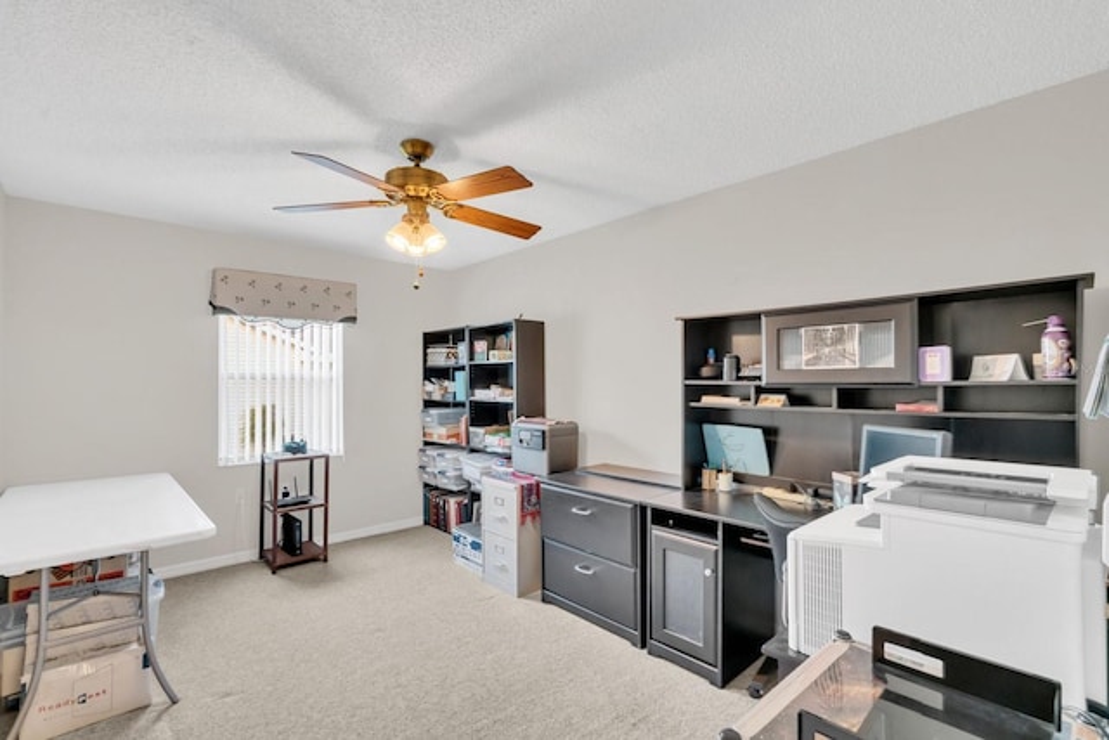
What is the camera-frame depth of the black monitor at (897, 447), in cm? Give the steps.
Edge pixels: (860, 449), (951, 454)
Physical size across the view ≈ 38.0 cm
Size in the image = √((951 − 860)² + (454 − 449)²) = 91 px
Focal length ≈ 530 px
Distance = focal length × physical size ÷ size in the image = 530 × 38.0 ÷ 91 = 221.3 cm
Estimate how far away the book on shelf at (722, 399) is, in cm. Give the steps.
Edge pixels: (699, 400), (749, 400)
Physical size across the view ≈ 26.4 cm
Size in the image = 749 − 699 = 50 px
Distance = focal length × physical size ÷ size in the image = 530 × 26.4 ÷ 50 = 279.8 cm
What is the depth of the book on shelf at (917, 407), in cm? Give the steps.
Edge pixels: (894, 406), (939, 406)
Physical size across the view ≈ 18.4 cm
Size in the image = 939 − 894 = 45 px
Distance = focal length × physical size ÷ size in the image = 530 × 18.4 ÷ 45 = 216.7 cm
